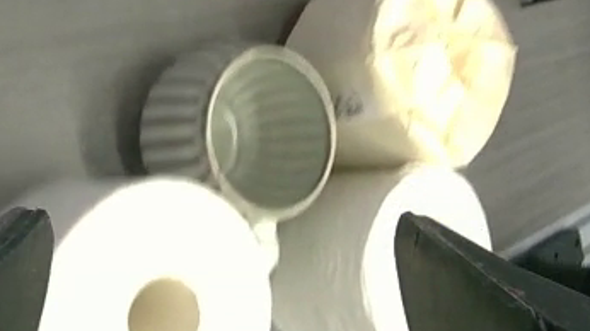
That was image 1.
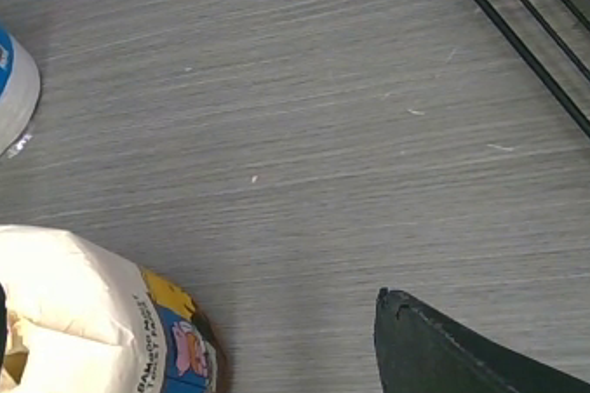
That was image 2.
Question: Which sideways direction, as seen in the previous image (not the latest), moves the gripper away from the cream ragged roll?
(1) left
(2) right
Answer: (1)

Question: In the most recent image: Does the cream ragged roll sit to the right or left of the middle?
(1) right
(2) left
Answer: (2)

